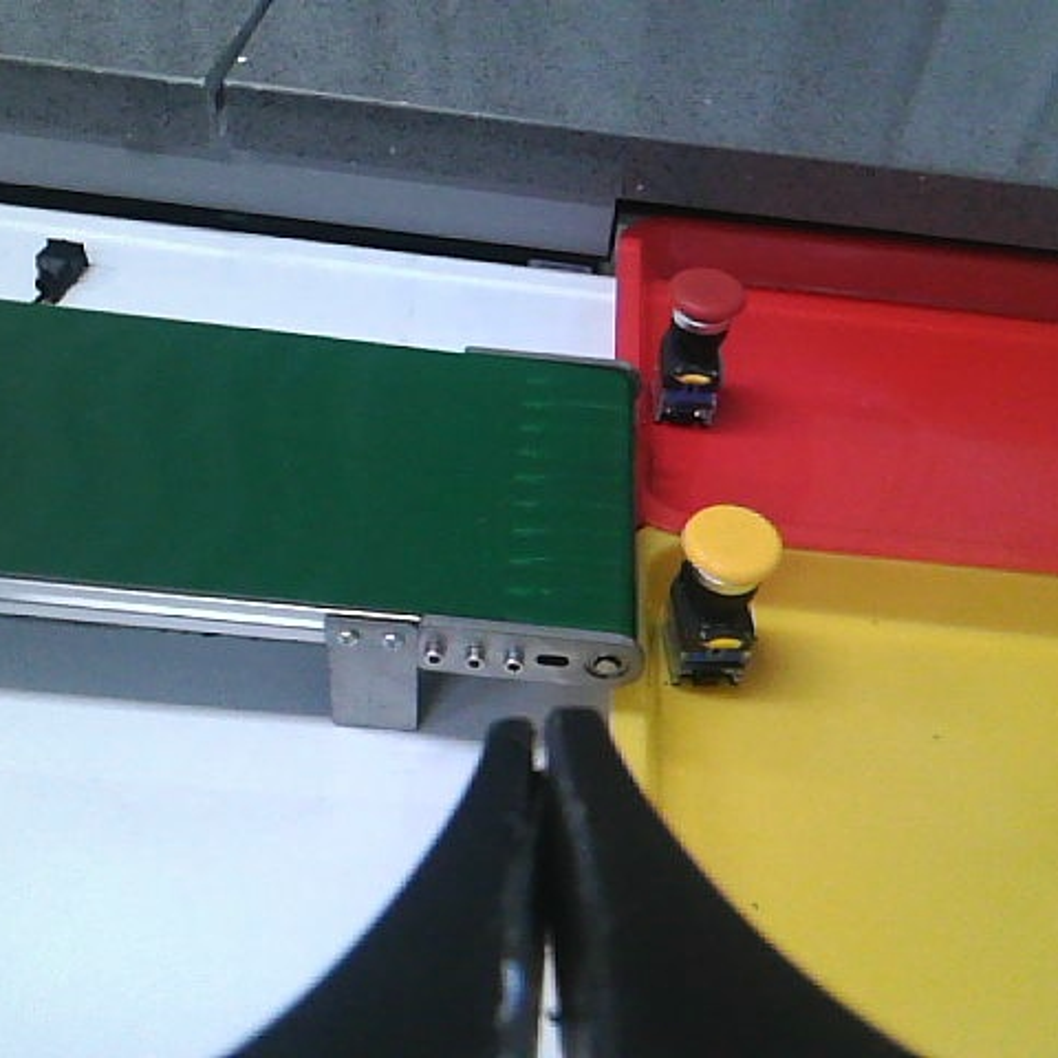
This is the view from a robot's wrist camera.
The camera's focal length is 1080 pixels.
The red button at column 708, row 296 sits 20 inches from the camera.
